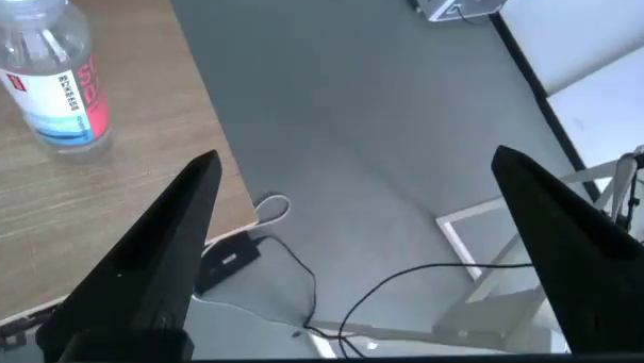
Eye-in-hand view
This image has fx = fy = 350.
The camera is separated from point [44, 200] by 12.9 in.
When point [108, 273] and point [53, 126] are compared by camera distance, the farther is point [53, 126].
In camera coordinates, point [88, 72] has a depth of 9.7 in.
A string stretched from point [88, 72] to point [108, 273] would measure 9.0 in.
From the look of it, point [91, 176] is 13.8 in from the camera.
The photo places point [148, 197] at a depth of 14.4 in.
Along the camera's viewing axis, point [110, 326] is 2.6 in out.
